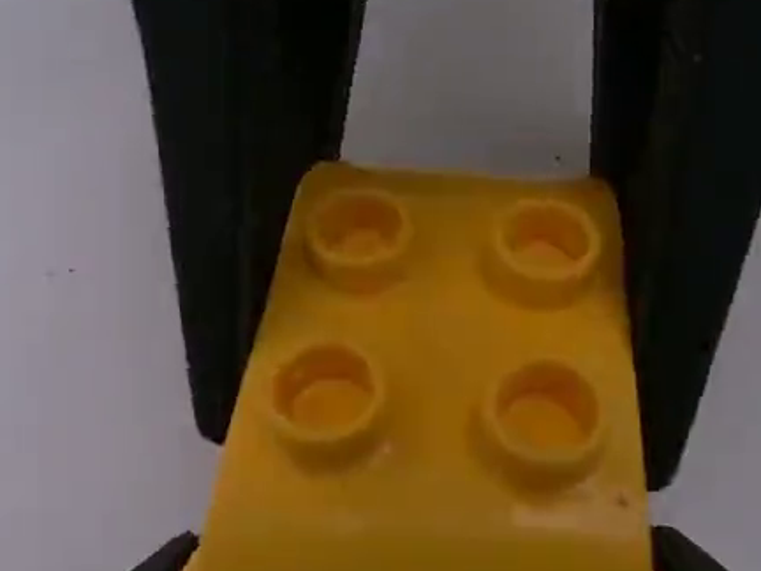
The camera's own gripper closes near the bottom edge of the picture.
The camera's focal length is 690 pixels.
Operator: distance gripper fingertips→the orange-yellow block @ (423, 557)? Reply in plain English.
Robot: Distance from the claw tips to the orange-yellow block @ (423, 557) is estimated at 4.4 cm.
